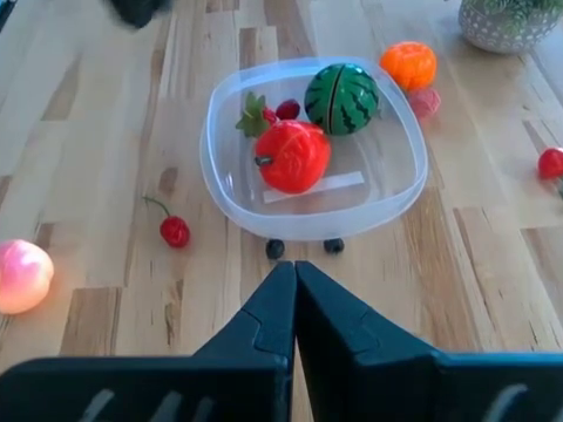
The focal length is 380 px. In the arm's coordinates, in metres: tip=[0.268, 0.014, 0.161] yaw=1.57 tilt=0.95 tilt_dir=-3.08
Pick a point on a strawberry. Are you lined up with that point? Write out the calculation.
Strawberry: at (257, 116)
Where the gripper would land if lowered vertically: (299, 384)
Gap right in the image ≈ -0.028 m
Gap up in the image ≈ 0.223 m
Image right, in the arm's axes = (cos(yaw), sin(yaw)) = (cos(1.57), sin(1.57)) = (0.001, 1.000)
Image up, in the arm's axes = (-sin(yaw), cos(yaw)) = (-1.000, 0.001)
Move = gap right × image right + gap up × image up = -0.028 × (0.001, 1.000) + 0.223 × (-1.000, 0.001) = (-0.223, -0.028) m
Target = tip + move = (0.268, 0.014) + (-0.223, -0.028) = (0.045, -0.014) m
Length of the move = √((-0.223)² + (-0.028)²) = 0.225 m
Lined up (within 0.02 m)? 0.225 ≥ 0.02, so no
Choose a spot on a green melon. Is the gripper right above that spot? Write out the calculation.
Green melon: at (339, 92)
Where the gripper would land if lowered vertically: (299, 384)
Gap right in the image ≈ 0.044 m
Gap up in the image ≈ 0.217 m
Image right, in the arm's axes = (cos(yaw), sin(yaw)) = (cos(1.57), sin(1.57)) = (0.001, 1.000)
Image up, in the arm's axes = (-sin(yaw), cos(yaw)) = (-1.000, 0.001)
Move = gap right × image right + gap up × image up = 0.044 × (0.001, 1.000) + 0.217 × (-1.000, 0.001) = (-0.217, 0.044) m
Target = tip + move = (0.268, 0.014) + (-0.217, 0.044) = (0.051, 0.058) m
Length of the move = √((-0.217)² + 0.044²) = 0.221 m
Lined up (within 0.02 m)? 0.221 ≥ 0.02, so no
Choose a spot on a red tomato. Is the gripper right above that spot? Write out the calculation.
Red tomato: at (292, 155)
Where the gripper would land if lowered vertically: (299, 384)
Gap right in the image ≈ 0.002 m
Gap up in the image ≈ 0.159 m
Image right, in the arm's axes = (cos(yaw), sin(yaw)) = (cos(1.57), sin(1.57)) = (0.001, 1.000)
Image up, in the arm's axes = (-sin(yaw), cos(yaw)) = (-1.000, 0.001)
Move = gap right × image right + gap up × image up = 0.002 × (0.001, 1.000) + 0.159 × (-1.000, 0.001) = (-0.159, 0.002) m
Target = tip + move = (0.268, 0.014) + (-0.159, 0.002) = (0.109, 0.016) m
Length of the move = √((-0.159)² + 0.002²) = 0.159 m
Lined up (within 0.02 m)? 0.159 ≥ 0.02, so no
